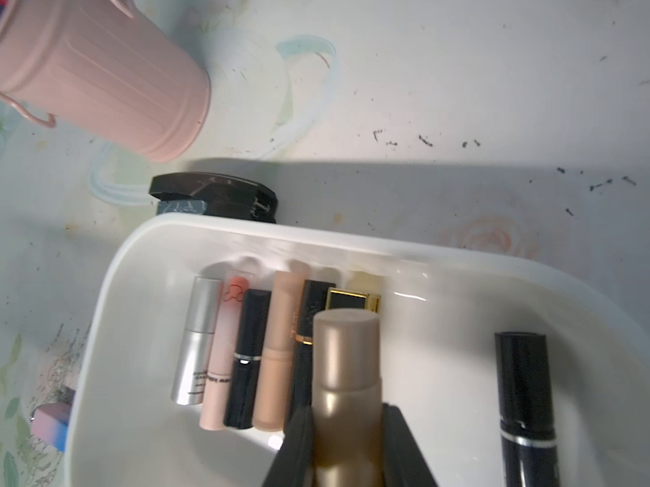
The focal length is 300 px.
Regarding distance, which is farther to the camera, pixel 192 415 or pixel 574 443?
pixel 192 415

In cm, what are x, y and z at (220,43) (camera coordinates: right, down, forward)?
(-9.1, -16.4, 27.1)

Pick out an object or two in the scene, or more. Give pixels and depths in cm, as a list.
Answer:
- gold-beige lipstick [347, 388]: 8.1 cm

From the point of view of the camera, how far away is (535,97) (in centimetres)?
15.7

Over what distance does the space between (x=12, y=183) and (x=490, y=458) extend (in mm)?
563

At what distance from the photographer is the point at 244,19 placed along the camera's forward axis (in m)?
0.264

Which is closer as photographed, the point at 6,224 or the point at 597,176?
the point at 597,176

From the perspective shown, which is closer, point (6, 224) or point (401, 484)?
point (401, 484)

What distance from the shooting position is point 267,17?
0.252 m

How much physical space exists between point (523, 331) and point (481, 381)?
31mm

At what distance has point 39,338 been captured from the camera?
31.9cm

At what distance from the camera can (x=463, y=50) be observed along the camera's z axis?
0.178m

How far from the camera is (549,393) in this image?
4.65 inches

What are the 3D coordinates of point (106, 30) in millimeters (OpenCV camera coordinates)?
(-132, -120, 191)

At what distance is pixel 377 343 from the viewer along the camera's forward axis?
0.286 ft

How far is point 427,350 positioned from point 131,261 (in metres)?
0.171

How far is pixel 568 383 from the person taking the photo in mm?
128

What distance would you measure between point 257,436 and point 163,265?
11.7 centimetres
